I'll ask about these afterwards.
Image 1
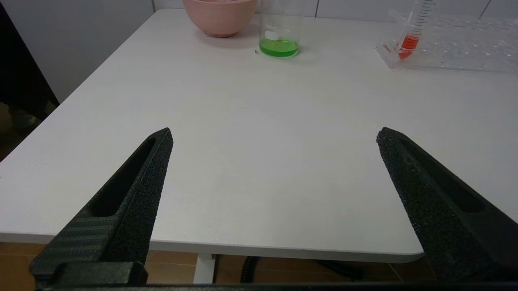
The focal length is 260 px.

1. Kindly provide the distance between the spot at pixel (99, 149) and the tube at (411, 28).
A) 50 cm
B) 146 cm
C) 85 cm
A
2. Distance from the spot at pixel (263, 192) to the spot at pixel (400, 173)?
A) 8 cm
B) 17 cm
B
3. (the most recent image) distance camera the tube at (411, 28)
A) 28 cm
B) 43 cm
B
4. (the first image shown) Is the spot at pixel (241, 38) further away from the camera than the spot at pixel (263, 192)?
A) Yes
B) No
A
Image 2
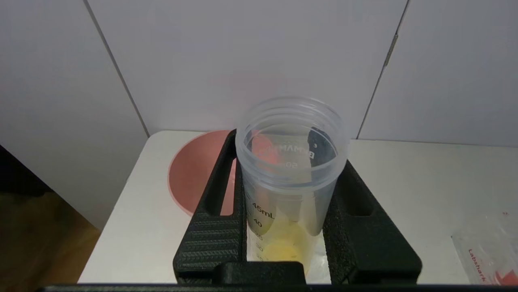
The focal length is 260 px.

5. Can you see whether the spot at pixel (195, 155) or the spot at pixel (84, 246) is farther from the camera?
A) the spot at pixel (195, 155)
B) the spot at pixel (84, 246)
B
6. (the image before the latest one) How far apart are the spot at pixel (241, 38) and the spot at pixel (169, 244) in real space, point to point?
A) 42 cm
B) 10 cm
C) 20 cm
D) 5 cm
A
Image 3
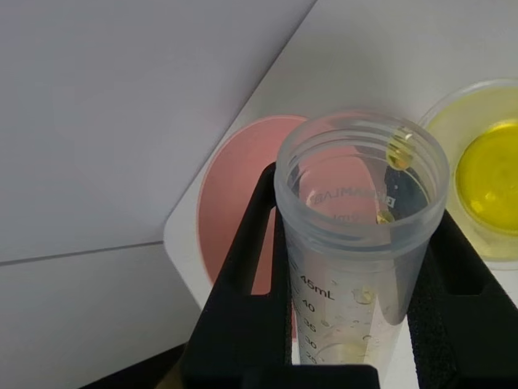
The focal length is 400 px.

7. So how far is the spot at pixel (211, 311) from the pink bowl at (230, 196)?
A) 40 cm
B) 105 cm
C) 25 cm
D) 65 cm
C
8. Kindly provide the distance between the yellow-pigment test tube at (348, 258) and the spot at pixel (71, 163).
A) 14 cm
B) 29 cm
B
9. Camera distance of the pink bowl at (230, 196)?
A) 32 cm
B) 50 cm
A
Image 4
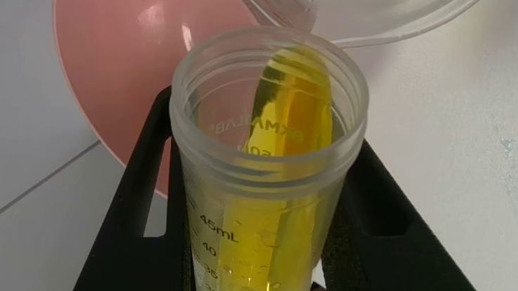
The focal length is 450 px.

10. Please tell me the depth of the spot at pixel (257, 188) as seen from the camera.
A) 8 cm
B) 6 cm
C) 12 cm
A
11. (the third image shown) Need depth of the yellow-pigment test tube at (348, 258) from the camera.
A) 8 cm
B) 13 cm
A
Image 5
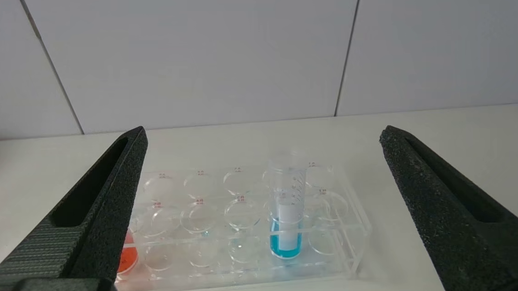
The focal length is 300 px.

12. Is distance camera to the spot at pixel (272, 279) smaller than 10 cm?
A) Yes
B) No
B
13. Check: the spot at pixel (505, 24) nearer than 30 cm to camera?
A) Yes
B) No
B
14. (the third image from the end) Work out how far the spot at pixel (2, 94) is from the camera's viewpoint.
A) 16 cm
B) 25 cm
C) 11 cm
B
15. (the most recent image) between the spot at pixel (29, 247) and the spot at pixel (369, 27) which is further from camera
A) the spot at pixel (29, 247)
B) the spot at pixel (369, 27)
B
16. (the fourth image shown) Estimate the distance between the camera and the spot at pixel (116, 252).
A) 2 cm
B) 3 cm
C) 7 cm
C
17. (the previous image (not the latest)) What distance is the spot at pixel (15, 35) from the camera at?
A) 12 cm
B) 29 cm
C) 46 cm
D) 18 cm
B
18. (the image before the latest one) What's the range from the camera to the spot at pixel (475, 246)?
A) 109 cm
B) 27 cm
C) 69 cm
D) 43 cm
B
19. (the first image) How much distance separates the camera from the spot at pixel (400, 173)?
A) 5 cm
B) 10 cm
B
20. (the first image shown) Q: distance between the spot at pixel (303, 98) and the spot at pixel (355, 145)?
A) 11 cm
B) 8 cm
A
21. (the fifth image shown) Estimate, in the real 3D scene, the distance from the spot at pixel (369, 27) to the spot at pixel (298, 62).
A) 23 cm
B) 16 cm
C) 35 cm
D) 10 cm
D
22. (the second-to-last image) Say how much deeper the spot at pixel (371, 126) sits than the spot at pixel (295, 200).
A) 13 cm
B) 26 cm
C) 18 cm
C
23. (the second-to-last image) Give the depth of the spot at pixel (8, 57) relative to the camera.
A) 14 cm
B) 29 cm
B
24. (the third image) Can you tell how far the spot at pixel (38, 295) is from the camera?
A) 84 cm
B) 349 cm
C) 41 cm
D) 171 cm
C
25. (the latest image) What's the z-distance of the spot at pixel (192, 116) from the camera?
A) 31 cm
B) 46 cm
B
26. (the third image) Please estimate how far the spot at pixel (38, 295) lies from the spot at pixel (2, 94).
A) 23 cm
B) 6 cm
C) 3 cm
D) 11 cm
A
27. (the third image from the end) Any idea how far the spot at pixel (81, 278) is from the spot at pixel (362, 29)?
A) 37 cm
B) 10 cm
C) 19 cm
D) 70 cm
A
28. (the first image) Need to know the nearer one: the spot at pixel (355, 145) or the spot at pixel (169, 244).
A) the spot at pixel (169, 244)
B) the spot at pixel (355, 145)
A
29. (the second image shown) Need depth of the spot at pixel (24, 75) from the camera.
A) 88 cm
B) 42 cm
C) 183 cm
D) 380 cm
B
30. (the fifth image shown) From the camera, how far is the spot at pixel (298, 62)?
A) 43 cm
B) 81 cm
A
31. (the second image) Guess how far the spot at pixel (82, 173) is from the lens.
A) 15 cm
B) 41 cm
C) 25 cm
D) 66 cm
D
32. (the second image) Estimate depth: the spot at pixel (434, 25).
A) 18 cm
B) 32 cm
B
